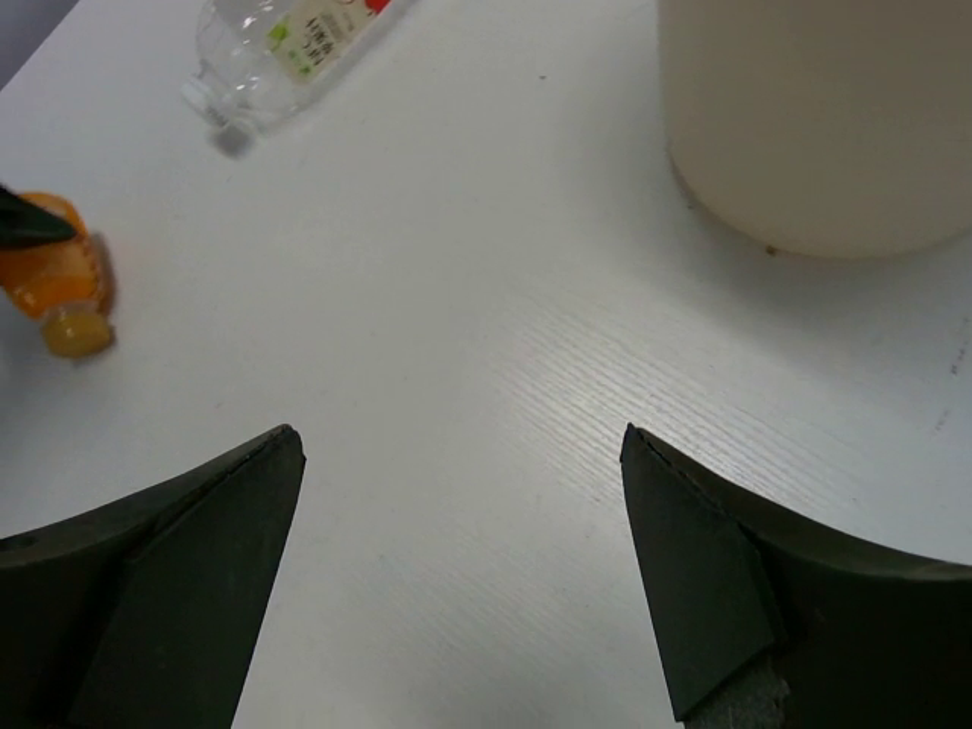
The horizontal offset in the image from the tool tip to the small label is 0.129 m left.
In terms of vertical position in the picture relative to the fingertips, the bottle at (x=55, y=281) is further up.
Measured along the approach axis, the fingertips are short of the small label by 0.388 m.
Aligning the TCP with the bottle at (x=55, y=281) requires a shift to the left.
